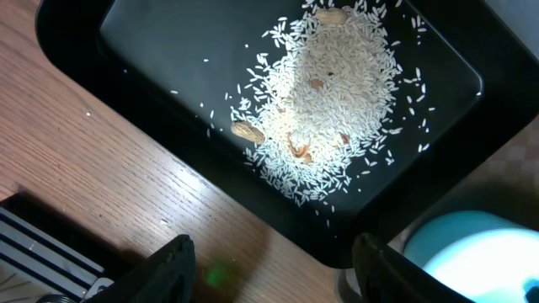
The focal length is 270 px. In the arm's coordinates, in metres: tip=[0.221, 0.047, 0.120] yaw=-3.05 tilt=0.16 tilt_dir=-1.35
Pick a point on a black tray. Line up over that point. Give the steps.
Black tray: at (154, 39)
Going straight down, the gripper lands at: (273, 146)
Gap right in the picture ≈ -0.088 m
Gap up in the picture ≈ 0.079 m
Picture right, in the arm's axes = (cos(yaw), sin(yaw)) = (cos(-3.05), sin(-3.05)) = (-0.996, -0.091)
Picture up, in the arm's axes = (-sin(yaw), cos(yaw)) = (0.091, -0.996)
Move = gap right × picture right + gap up × picture up = -0.088 × (-0.996, -0.091) + 0.079 × (0.091, -0.996) = (0.095, -0.071) m
New position = tip + move = (0.221, 0.047) + (0.095, -0.071) = (0.316, -0.024) m
Distance to move = √(0.095² + (-0.071)²) = 0.119 m
Lined up already (within 0.02 m)? 0.119 ≥ 0.02, so no
